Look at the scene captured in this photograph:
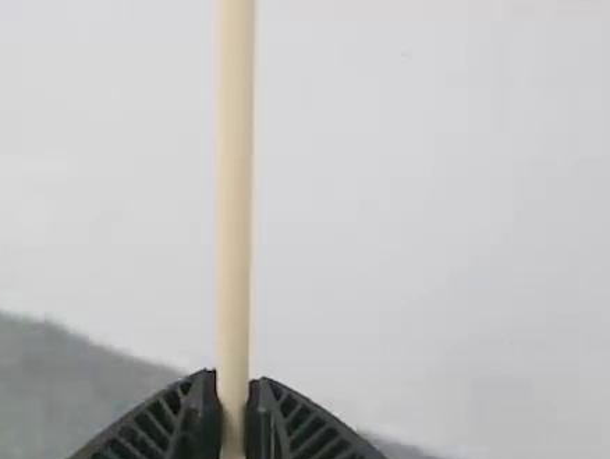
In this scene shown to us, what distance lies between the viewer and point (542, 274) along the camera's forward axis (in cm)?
39.6

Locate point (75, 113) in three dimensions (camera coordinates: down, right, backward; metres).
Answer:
(-0.082, -0.163, -0.449)

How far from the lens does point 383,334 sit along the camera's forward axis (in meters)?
0.450

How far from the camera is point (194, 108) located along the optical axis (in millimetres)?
420

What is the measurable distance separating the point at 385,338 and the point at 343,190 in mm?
116

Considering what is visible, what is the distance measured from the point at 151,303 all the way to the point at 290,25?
25.1cm

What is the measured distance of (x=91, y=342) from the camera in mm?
497

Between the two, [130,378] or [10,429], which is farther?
[130,378]

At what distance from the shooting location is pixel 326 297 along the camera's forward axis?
0.452 m

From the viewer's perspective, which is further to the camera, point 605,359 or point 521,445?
point 521,445

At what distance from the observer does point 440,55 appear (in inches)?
14.24

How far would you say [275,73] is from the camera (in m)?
0.394

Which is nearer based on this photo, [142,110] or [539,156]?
[539,156]

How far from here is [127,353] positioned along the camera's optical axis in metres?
0.494

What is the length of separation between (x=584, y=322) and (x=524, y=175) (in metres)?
0.106

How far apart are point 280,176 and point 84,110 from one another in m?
0.150

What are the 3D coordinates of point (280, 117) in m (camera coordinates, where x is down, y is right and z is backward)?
(-0.071, -0.016, -0.404)
